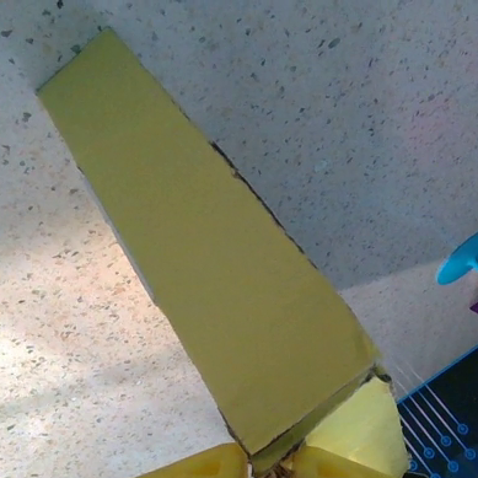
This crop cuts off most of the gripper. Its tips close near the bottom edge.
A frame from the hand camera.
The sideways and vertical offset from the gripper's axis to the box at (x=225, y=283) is 0.009 meters to the left and 0.030 meters up.
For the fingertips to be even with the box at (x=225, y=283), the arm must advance 0.022 meters.
